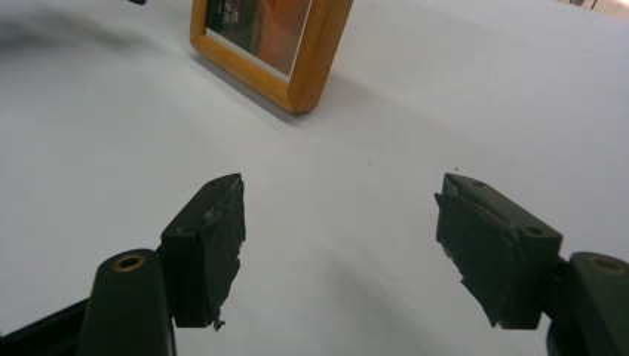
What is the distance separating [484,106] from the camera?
220 mm

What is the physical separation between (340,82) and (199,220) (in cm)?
18.6

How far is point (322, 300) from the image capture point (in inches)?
5.56

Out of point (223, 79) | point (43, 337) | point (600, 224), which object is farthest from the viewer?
point (223, 79)

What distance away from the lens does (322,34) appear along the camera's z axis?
18.0 centimetres

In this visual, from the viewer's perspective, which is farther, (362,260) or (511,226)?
(362,260)

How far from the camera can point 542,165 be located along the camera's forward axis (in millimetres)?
188

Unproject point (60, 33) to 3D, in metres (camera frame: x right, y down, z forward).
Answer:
(-0.219, -0.125, 0.277)

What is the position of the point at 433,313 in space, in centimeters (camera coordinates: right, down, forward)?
(5.1, 5.8, 13.8)

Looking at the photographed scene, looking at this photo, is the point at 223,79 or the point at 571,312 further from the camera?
the point at 223,79

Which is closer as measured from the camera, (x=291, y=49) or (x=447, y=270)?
(x=447, y=270)

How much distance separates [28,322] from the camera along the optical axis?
0.135m

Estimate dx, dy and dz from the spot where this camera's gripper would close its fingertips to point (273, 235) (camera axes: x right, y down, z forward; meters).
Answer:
(-0.029, 0.022, 0.048)

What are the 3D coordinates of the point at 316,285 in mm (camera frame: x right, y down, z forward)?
(1, 49, 145)

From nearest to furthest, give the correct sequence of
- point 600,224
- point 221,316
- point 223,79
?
1. point 221,316
2. point 600,224
3. point 223,79

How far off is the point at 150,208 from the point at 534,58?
0.981ft

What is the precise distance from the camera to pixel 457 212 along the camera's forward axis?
8.8 cm

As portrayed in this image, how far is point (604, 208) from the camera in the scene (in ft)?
0.558

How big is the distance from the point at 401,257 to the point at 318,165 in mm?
69

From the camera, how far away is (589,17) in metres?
0.301

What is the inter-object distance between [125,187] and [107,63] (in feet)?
0.438

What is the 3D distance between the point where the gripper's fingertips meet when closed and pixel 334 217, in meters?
0.056

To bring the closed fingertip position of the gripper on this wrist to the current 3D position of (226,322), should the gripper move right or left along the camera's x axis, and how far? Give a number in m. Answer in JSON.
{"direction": "left", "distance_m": 0.046}

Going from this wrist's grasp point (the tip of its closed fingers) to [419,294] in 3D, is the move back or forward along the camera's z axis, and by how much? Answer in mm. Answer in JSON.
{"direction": "forward", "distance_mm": 31}

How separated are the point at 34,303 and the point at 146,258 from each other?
4.72 inches

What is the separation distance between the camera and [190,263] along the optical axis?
2.71 inches

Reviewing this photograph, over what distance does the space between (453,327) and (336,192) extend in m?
0.083
